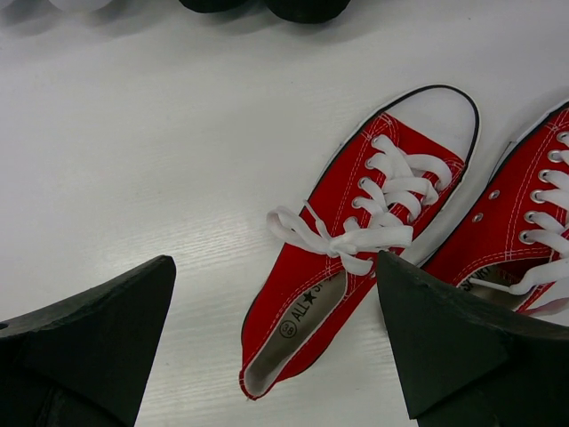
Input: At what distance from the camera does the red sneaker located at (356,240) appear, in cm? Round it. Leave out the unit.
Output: 19
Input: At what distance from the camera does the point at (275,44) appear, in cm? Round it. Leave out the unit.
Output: 31
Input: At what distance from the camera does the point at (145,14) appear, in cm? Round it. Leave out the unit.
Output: 32
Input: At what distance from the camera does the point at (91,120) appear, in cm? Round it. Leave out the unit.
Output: 32
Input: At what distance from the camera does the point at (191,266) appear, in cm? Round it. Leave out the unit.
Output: 29
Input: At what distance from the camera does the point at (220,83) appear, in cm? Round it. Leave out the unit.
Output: 31
